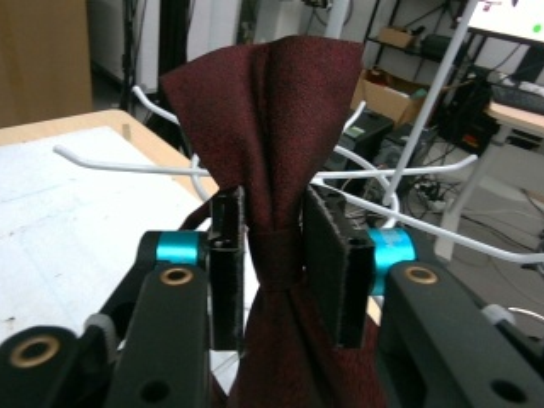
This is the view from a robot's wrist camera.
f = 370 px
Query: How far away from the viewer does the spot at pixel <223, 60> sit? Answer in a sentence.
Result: Looking through the camera, the spot at pixel <223, 60> is about 105 millimetres away.
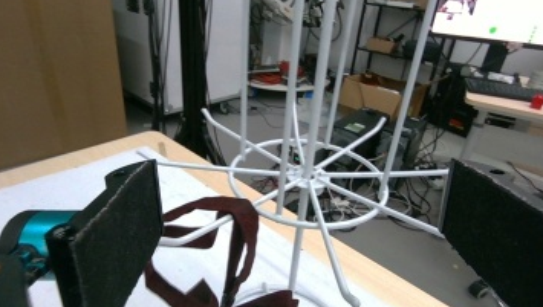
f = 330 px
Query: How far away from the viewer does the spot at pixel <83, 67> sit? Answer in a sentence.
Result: Looking through the camera, the spot at pixel <83, 67> is about 1811 millimetres away.
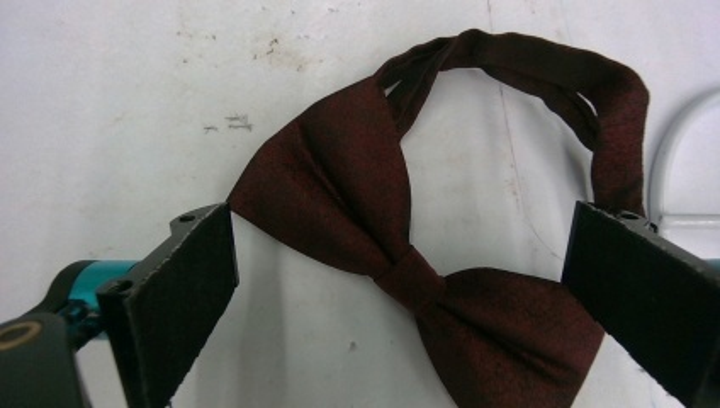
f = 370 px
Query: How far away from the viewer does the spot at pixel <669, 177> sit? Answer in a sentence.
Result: Looking through the camera, the spot at pixel <669, 177> is about 146 millimetres away.
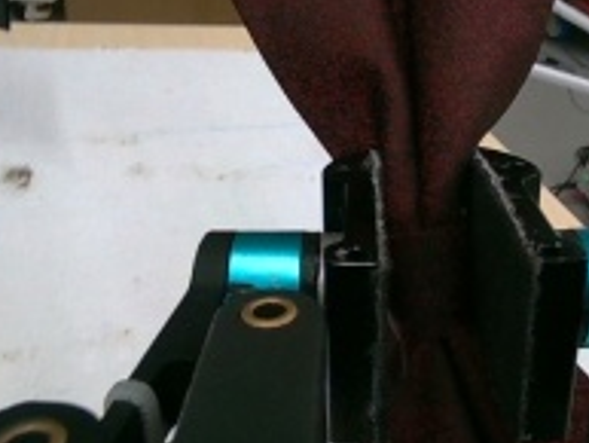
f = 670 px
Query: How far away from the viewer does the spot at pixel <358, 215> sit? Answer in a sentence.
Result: Looking through the camera, the spot at pixel <358, 215> is about 88 millimetres away.
